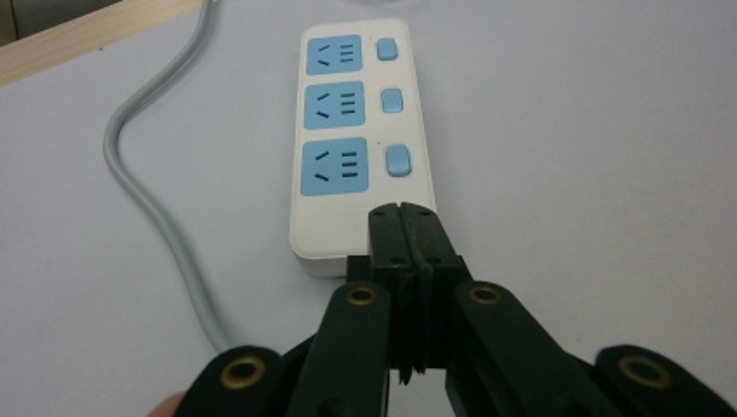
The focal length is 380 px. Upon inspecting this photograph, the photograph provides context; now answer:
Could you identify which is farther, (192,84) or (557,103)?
(192,84)

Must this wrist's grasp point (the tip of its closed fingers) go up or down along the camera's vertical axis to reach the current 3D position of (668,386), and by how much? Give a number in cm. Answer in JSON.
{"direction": "down", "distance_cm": 1.9}

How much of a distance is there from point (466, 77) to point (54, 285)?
0.921ft

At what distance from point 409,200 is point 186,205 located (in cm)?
13.5

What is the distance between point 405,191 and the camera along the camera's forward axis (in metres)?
0.185

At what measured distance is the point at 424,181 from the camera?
187 millimetres

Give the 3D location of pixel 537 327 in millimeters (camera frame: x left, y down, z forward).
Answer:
(-29, 20, 63)

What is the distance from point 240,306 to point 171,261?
51 mm

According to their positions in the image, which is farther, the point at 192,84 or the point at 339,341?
the point at 192,84

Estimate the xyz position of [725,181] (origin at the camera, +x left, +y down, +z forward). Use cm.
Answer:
(-20.0, -1.5, 20.8)

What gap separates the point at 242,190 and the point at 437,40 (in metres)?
0.179

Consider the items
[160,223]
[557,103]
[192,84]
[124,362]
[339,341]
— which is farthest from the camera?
[192,84]

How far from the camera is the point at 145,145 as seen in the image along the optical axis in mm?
250

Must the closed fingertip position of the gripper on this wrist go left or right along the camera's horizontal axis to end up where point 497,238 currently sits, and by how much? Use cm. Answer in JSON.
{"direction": "right", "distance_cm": 5.9}

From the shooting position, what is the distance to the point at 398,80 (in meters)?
0.221

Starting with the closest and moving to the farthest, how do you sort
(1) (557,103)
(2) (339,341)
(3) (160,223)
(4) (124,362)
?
1. (2) (339,341)
2. (4) (124,362)
3. (3) (160,223)
4. (1) (557,103)

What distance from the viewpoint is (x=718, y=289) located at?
0.592 ft

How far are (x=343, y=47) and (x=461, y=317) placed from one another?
210 millimetres

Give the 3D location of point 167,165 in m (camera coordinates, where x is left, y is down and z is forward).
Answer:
(0.128, -0.027, 0.240)

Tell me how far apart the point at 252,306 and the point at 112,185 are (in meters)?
0.129

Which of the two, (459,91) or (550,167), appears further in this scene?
(459,91)

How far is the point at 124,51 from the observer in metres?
0.300

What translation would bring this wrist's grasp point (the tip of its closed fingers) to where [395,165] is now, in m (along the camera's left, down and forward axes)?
(-0.004, -0.028, 0.078)

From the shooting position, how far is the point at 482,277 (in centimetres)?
19.1

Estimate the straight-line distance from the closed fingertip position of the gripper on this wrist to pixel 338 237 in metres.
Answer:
0.068

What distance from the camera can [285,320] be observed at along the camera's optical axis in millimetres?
188

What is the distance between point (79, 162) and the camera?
0.247m
